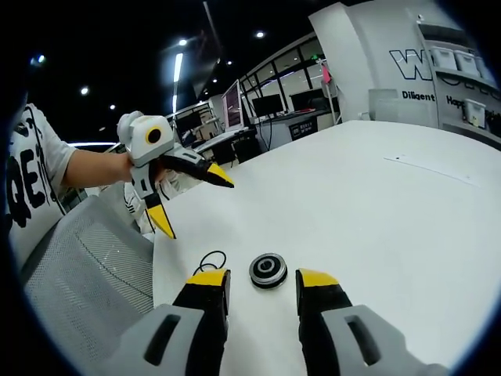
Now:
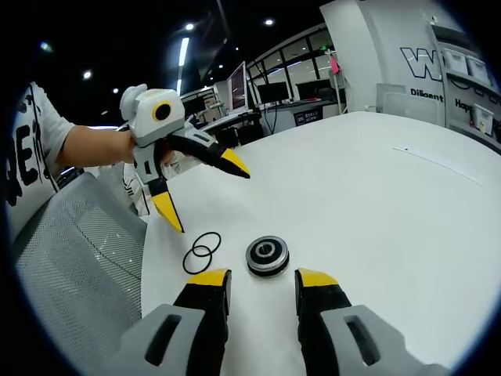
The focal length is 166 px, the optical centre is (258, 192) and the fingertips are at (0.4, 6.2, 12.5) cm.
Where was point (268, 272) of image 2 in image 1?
[269, 284]
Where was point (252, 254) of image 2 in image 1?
[255, 270]
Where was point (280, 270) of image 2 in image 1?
[280, 282]
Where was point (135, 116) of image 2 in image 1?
[131, 140]
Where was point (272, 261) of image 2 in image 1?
[272, 275]
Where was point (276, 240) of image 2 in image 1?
[275, 257]
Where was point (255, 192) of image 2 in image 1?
[253, 209]
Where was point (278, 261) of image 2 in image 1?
[277, 275]
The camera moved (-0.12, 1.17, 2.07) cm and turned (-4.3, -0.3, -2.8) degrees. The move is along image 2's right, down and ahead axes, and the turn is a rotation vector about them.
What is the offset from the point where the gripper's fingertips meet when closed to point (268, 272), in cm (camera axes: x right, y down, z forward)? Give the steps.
Match in image 1: (269, 284)
Lens distortion: too large to triangulate
Depth ~ 13.9 cm
Right of the camera ~ 0.9 cm
Down from the camera ~ 7.3 cm
Offset = (right, down, depth) - fingertips = (0.9, 7.3, 13.9) - (0.4, 6.2, 12.5) = (0.5, 1.1, 1.4) cm
Would closing now pinch that exact spot? maybe
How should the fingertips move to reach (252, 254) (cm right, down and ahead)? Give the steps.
Match in image 1: (255, 270)
Lens distortion: small
Corrected for the turn = (255, 270) rotated by (4.3, 0.3, 2.8) degrees = (253, 255)
Parallax in x = 253 - 252 = 1 px, too small to triangulate
Depth ~ 15.3 cm
Right of the camera ~ -0.6 cm
Down from the camera ~ 6.1 cm
Offset = (right, down, depth) - fingertips = (-0.6, 6.1, 15.3) - (0.4, 6.2, 12.5) = (-1.0, -0.1, 2.8) cm
Would closing now pinch that exact spot? no
